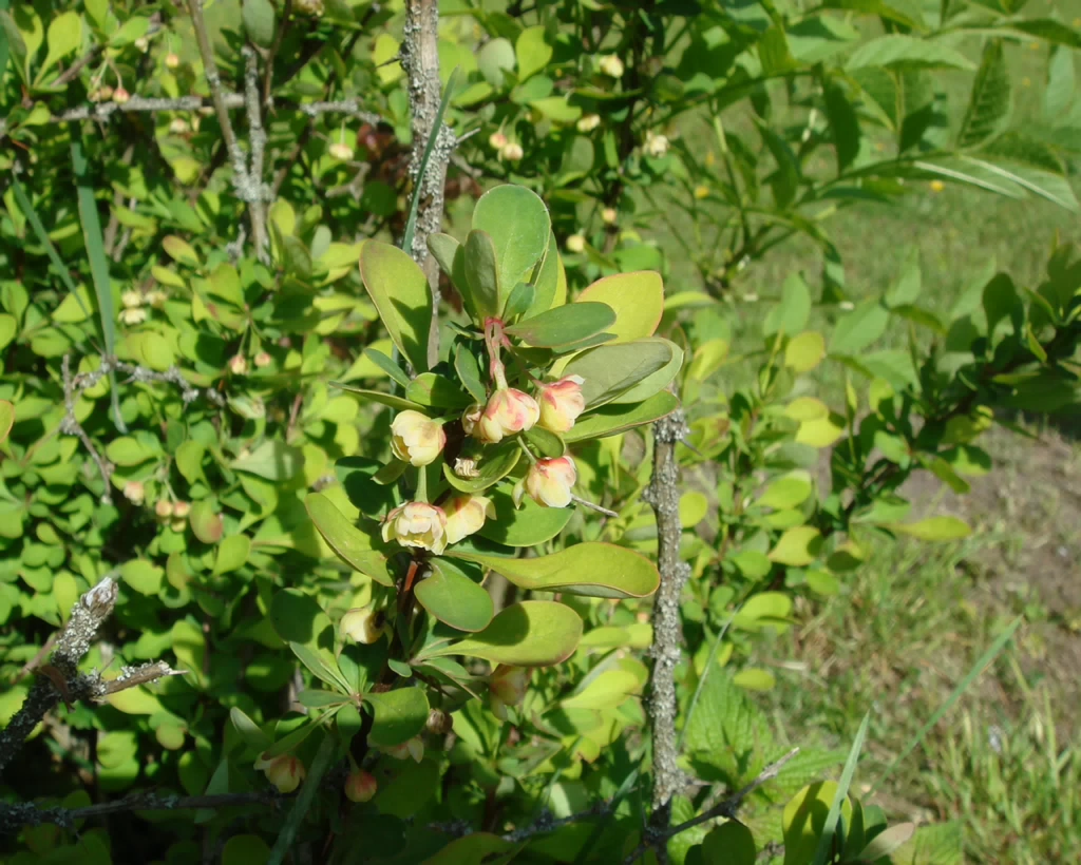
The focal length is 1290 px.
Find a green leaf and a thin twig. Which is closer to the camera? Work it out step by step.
Green leaf: at (576, 571), depth ~ 14.3 cm
Thin twig: at (665, 620), depth ~ 18.5 cm
Depths: 14.3 < 18.5
Answer: green leaf
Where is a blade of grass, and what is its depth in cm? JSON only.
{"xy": [97, 264], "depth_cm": 22.0}
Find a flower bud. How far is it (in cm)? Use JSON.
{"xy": [416, 526], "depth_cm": 13.9}
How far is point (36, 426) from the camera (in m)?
0.229
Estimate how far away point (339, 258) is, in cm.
22.7
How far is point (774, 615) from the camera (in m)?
0.257
